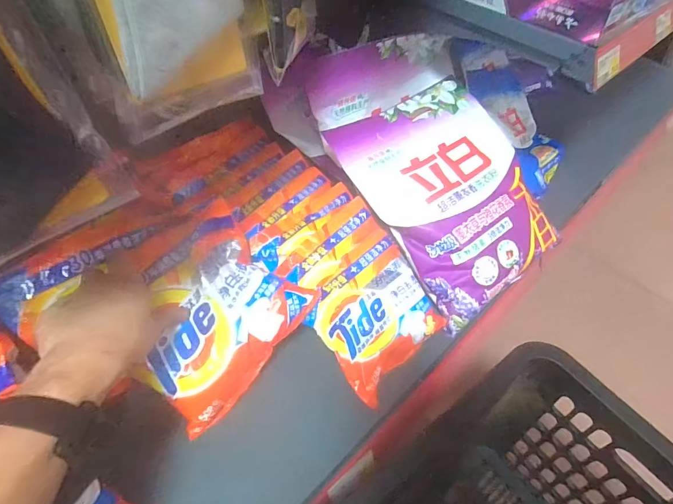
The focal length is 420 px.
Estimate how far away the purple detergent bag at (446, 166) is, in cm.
56.9
